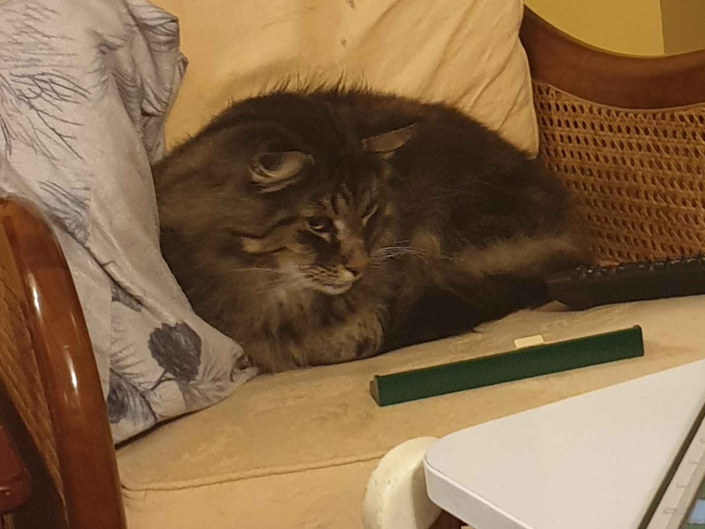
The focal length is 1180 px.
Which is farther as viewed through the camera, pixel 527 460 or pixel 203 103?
pixel 203 103

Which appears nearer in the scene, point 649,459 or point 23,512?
point 649,459

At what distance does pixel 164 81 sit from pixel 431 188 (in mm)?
315

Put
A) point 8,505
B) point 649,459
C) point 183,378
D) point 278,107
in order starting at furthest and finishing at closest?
point 278,107
point 183,378
point 8,505
point 649,459

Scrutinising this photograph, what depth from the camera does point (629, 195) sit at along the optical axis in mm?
1438

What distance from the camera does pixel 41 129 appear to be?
107cm

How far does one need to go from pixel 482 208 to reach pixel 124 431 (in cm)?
50

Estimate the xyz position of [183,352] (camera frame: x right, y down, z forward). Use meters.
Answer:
(-0.16, 0.08, 1.08)

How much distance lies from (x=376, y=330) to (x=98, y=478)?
1.35 feet

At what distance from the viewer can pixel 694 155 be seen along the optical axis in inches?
53.3

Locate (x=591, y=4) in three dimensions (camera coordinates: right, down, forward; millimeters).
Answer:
(385, -420, 1925)

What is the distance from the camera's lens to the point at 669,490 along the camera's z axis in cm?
45

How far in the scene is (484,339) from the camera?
1.20 meters

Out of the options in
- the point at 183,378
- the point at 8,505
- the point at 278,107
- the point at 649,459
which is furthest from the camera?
the point at 278,107

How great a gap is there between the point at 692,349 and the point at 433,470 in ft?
2.08

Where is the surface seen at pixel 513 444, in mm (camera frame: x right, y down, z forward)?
(71, 79, 521)

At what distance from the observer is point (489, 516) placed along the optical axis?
18.4 inches

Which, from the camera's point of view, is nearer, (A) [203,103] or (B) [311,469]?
(B) [311,469]

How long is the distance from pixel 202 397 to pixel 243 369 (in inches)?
3.7

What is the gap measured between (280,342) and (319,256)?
0.10m

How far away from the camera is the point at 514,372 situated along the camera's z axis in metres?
1.04

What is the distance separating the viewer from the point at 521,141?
1.51 m

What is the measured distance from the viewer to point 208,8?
140cm
